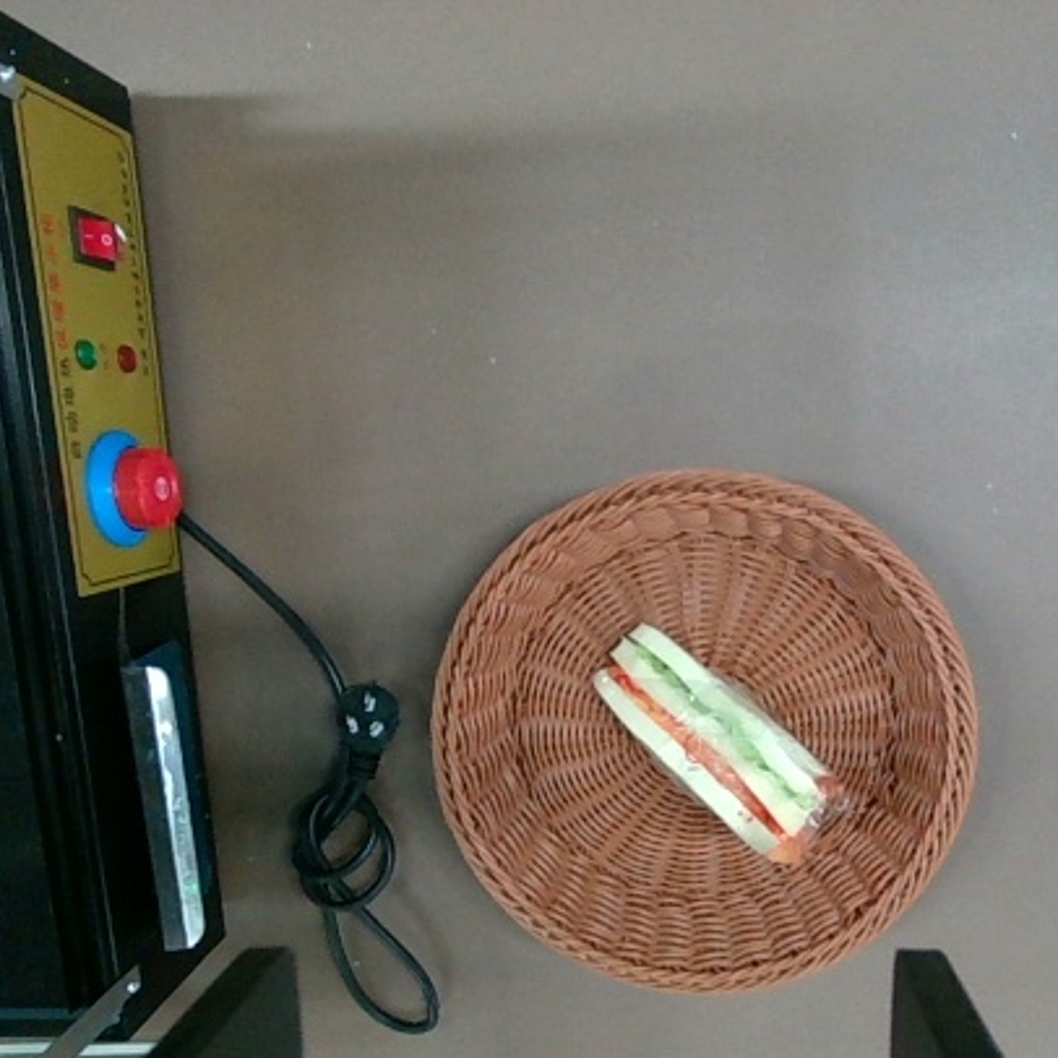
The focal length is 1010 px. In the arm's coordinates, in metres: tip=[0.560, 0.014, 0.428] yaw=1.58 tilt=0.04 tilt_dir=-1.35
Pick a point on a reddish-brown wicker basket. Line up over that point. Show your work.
Reddish-brown wicker basket: pixel (751, 566)
Going straight down, the gripper lands at: (680, 605)
Error right in the picture ≈ 0.039 m
Error up in the picture ≈ 0.022 m
Picture right, in the arm's axes = (cos(yaw), sin(yaw)) = (cos(1.58), sin(1.58)) = (-0.009, 1.000)
Picture up, in the arm's axes = (-sin(yaw), cos(yaw)) = (-1.000, -0.009)
Move = error right × picture right + error up × picture up = 0.039 × (-0.009, 1.000) + 0.022 × (-1.000, -0.009) = (-0.022, 0.039) m
Target = tip + move = (0.560, 0.014) + (-0.022, 0.039) = (0.538, 0.053) m
Length of the move = √((-0.022)² + 0.039²) = 0.045 m
Lined up already (within 0.02 m)? 0.045 ≥ 0.02, so no
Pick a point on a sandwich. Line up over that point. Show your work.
Sandwich: pixel (715, 741)
Going straight down, the gripper lands at: (680, 605)
Error right in the picture ≈ 0.019 m
Error up in the picture ≈ -0.058 m
Picture right, in the arm's axes = (cos(yaw), sin(yaw)) = (cos(1.58), sin(1.58)) = (-0.009, 1.000)
Picture up, in the arm's axes = (-sin(yaw), cos(yaw)) = (-1.000, -0.009)
Move = error right × picture right + error up × picture up = 0.019 × (-0.009, 1.000) + (-0.058) × (-1.000, -0.009) = (0.058, 0.020) m
Target = tip + move = (0.560, 0.014) + (0.058, 0.020) = (0.618, 0.034) m
Length of the move = √(0.058² + 0.020²) = 0.061 m
Lined up already (within 0.02 m)? 0.061 ≥ 0.02, so no
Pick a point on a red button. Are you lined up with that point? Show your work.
Red button: pixel (147, 480)
Going straight down, the gripper lands at: (680, 605)
Error right in the picture ≈ -0.263 m
Error up in the picture ≈ 0.072 m
Picture right, in the arm's axes = (cos(yaw), sin(yaw)) = (cos(1.58), sin(1.58)) = (-0.009, 1.000)
Picture up, in the arm's axes = (-sin(yaw), cos(yaw)) = (-1.000, -0.009)
Move = error right × picture right + error up × picture up = -0.263 × (-0.009, 1.000) + 0.072 × (-1.000, -0.009) = (-0.070, -0.264) m
Target = tip + move = (0.560, 0.014) + (-0.070, -0.264) = (0.490, -0.250) m
Length of the move = √((-0.070)² + (-0.264)²) = 0.273 m
Lined up (within 0.02 m)? 0.273 ≥ 0.02, so no
